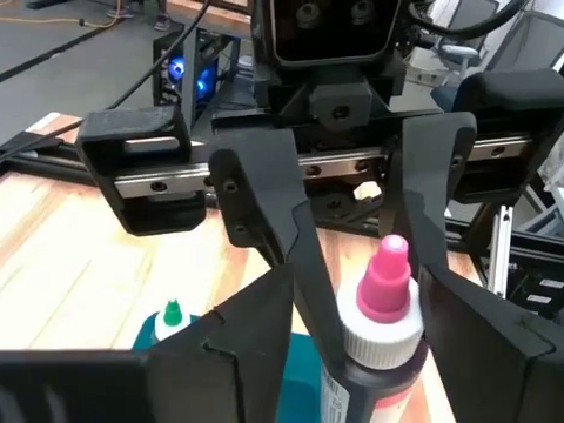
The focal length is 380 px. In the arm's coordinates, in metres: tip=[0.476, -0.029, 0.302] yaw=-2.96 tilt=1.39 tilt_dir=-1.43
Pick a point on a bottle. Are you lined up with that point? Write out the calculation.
Bottle: at (364, 397)
Spot straight below the gripper: (355, 291)
Gap right in the image ≈ 0.009 m
Gap up in the image ≈ -0.016 m
Image right, in the arm's axes = (cos(yaw), sin(yaw)) = (cos(-2.96), sin(-2.96)) = (-0.984, -0.181)
Image up, in the arm's axes = (-sin(yaw), cos(yaw)) = (0.181, -0.984)
Move = gap right × image right + gap up × image up = 0.009 × (-0.984, -0.181) + (-0.016) × (0.181, -0.984) = (-0.012, 0.014) m
New position = tip + move = (0.476, -0.029) + (-0.012, 0.014) = (0.464, -0.015) m
Distance to move = √((-0.012)² + 0.014²) = 0.018 m
Lined up (within 0.02 m)? 0.018 < 0.02, so yes
